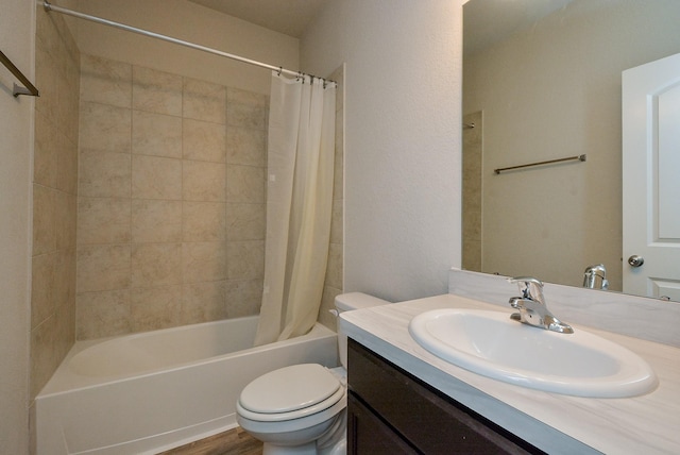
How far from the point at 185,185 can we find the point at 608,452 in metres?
2.22

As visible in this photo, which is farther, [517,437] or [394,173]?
[394,173]

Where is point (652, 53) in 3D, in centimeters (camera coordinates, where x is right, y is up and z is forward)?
(76, 42, 67)

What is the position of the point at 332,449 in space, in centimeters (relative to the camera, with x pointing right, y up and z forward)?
(-3, -89, 112)

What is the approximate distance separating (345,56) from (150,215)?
5.41 ft

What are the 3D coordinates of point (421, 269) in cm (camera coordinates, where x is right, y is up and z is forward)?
(36, -19, 125)

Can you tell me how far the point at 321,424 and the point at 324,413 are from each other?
42 millimetres

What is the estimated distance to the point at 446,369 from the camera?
50cm

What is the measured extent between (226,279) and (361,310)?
159cm

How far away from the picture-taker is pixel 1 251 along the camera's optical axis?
0.91 metres

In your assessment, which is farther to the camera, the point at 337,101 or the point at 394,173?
the point at 337,101

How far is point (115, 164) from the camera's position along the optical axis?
1.76 meters

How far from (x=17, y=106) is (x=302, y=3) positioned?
1.71 metres

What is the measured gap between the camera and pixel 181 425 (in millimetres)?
1354

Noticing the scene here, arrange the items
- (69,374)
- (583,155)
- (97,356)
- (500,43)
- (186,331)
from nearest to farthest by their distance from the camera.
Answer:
(583,155) < (500,43) < (69,374) < (97,356) < (186,331)

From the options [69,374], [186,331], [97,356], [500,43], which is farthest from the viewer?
[186,331]

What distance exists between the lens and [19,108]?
101 centimetres

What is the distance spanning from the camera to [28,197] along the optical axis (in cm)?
109

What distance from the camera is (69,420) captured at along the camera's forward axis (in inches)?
46.1

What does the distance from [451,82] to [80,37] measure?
85.2 inches

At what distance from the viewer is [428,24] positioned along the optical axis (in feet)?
3.92

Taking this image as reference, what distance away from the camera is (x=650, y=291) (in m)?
0.66

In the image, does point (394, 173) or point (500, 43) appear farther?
point (394, 173)
